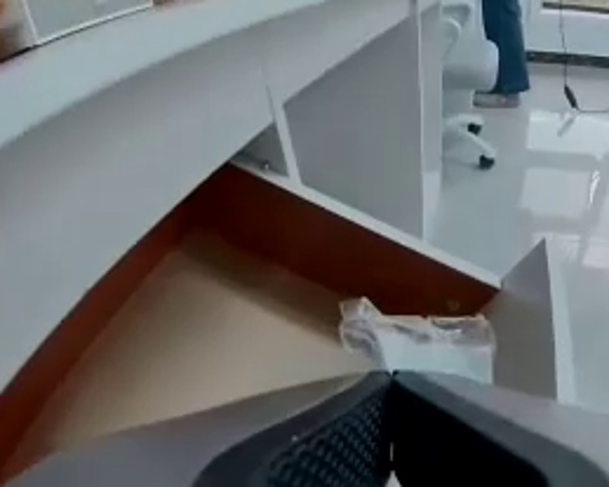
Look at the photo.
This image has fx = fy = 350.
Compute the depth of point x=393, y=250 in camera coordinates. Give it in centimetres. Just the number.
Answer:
27.0
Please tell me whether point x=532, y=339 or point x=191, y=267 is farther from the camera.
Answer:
point x=191, y=267
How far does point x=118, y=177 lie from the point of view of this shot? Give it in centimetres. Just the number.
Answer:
14.6
